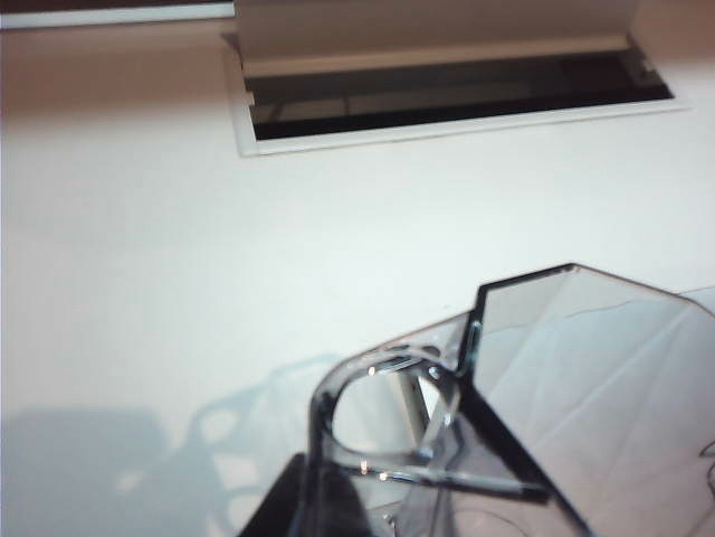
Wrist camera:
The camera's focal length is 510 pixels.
How far is point (142, 162) from point (446, 29), in mm? A rough figure will do.

279 millimetres

Tell me the distance from the viewpoint to point (152, 464). Report lengths in mm. A rough figure will do.

Depth: 271 millimetres.

What's the distance to point (142, 162) from the camera position, in mm? A rough figure will do.

Roughly 367 millimetres.

